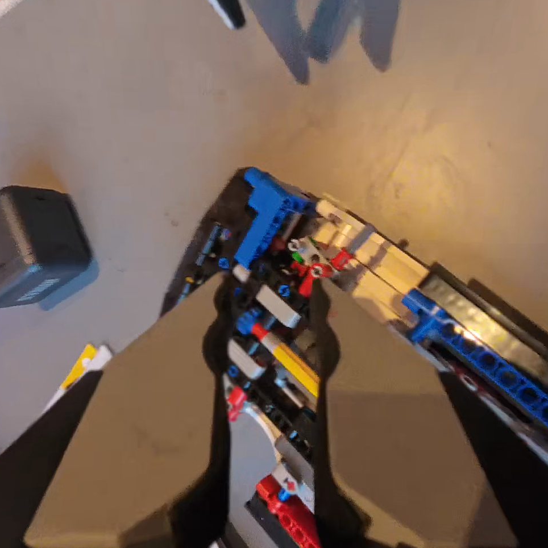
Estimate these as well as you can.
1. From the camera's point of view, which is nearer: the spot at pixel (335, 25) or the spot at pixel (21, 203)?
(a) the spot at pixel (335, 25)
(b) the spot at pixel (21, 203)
a
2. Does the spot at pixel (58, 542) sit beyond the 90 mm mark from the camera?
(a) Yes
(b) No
b
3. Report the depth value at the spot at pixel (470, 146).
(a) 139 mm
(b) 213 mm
b
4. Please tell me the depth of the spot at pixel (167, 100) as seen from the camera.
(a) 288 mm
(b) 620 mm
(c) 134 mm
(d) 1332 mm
a
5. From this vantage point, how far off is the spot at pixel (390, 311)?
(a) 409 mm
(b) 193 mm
b
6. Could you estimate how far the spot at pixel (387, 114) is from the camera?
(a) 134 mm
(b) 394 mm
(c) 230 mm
c
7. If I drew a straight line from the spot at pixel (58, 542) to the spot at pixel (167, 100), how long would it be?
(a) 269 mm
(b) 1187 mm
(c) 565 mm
a
